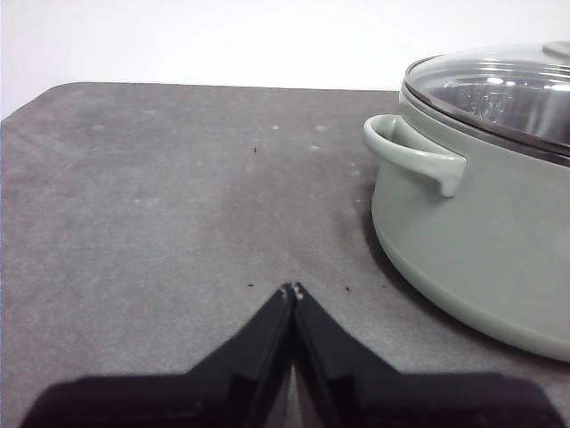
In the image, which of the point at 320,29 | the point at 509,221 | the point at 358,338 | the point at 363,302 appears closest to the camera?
the point at 509,221

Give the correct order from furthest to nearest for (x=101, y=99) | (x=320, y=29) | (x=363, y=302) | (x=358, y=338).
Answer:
(x=320, y=29) > (x=101, y=99) > (x=363, y=302) > (x=358, y=338)

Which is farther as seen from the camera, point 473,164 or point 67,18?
point 67,18

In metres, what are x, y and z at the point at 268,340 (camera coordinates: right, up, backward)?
(-0.005, -0.028, -0.092)

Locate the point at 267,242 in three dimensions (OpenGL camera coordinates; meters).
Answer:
(-0.020, -0.024, -0.344)

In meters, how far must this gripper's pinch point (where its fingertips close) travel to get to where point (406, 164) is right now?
0.12

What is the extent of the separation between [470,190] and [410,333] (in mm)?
106

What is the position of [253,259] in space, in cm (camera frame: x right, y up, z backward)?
(-3.1, -3.6, -32.6)

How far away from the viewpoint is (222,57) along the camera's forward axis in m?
0.72

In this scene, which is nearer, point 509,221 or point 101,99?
point 509,221

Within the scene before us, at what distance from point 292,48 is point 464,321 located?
23.48 inches

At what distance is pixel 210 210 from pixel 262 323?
0.29 meters

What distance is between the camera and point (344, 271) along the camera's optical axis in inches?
12.50

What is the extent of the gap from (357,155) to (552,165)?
0.32 metres

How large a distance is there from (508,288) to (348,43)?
0.61 metres

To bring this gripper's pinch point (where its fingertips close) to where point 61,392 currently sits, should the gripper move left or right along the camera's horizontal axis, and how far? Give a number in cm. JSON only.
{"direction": "left", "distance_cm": 3.1}

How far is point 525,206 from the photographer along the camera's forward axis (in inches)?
7.95

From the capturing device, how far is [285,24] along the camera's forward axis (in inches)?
27.45

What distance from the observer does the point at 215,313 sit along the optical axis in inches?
10.81

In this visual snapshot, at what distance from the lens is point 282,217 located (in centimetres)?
37.9

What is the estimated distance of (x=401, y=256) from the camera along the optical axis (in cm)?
28.2

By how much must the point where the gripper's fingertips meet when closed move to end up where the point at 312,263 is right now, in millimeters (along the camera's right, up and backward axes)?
(17, -12, -191)

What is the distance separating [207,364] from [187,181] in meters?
0.36

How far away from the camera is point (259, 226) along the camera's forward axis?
365 millimetres

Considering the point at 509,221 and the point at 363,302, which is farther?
the point at 363,302

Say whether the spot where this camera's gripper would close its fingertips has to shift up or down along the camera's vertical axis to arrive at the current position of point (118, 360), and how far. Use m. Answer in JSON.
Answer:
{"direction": "down", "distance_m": 0.059}

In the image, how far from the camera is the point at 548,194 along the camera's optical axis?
0.19 metres
